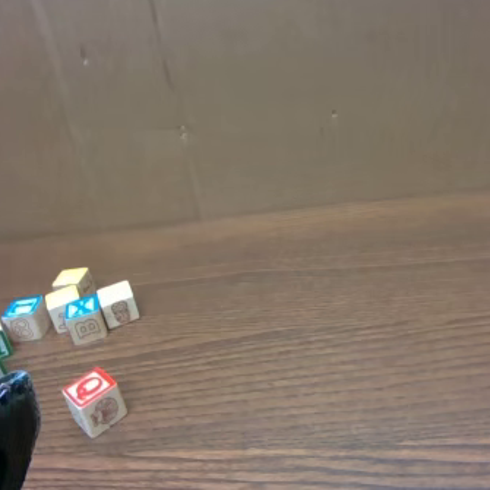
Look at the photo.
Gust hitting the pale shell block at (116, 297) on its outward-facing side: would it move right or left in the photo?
right
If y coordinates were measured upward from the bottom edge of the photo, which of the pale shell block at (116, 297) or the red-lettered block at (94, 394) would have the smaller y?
the red-lettered block
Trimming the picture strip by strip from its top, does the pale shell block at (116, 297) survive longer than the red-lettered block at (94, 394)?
no
